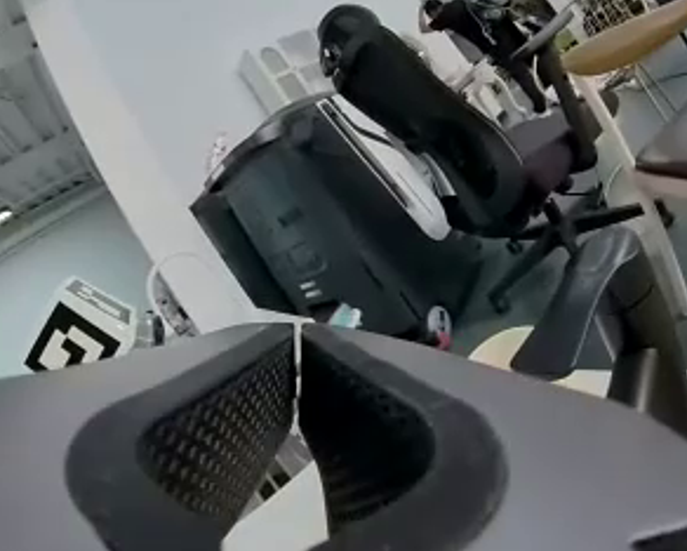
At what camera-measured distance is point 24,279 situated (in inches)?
141.60

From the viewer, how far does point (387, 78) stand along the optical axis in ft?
2.76

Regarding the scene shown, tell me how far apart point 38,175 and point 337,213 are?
384.7 cm

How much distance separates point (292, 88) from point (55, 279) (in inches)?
152.92

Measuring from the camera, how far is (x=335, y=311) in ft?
4.54

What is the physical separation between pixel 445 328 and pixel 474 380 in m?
1.33

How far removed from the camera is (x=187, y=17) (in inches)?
84.21

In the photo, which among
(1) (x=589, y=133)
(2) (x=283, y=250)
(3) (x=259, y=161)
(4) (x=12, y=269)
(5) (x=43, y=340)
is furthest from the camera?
(4) (x=12, y=269)

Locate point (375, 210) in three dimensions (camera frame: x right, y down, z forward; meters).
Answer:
(0.120, -0.234, 1.314)

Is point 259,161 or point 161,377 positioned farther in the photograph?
point 259,161

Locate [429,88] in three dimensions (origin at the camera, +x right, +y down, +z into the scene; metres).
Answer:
(0.228, -0.450, 0.796)

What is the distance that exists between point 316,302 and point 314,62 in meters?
2.07

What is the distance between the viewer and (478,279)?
1554mm

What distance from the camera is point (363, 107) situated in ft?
3.49

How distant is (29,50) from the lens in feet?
4.33

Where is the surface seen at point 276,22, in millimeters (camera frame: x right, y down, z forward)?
(-564, -2189, 2535)

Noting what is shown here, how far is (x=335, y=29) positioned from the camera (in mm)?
828

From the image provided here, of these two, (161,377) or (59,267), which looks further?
(59,267)

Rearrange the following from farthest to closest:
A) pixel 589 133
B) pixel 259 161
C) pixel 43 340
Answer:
1. pixel 259 161
2. pixel 589 133
3. pixel 43 340

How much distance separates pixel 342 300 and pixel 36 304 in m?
4.42

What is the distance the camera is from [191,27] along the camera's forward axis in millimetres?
2162

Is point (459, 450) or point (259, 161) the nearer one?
point (459, 450)

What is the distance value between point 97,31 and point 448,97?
2.60m
